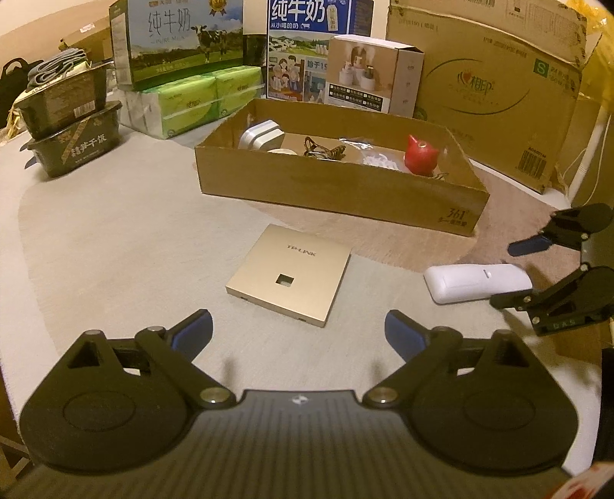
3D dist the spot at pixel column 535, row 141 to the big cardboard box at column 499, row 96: 11 cm.
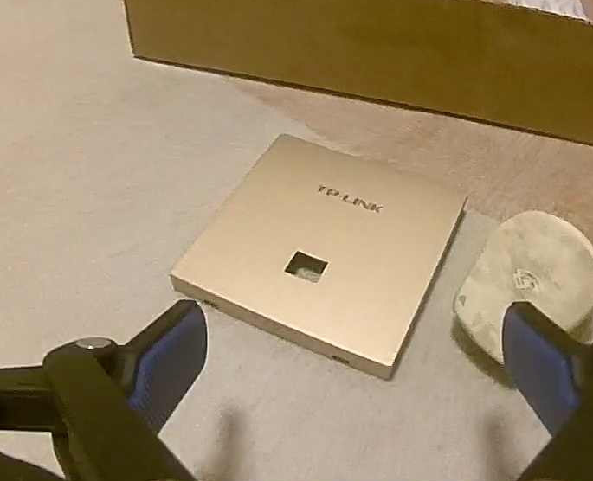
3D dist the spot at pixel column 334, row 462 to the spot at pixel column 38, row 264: 14 cm.
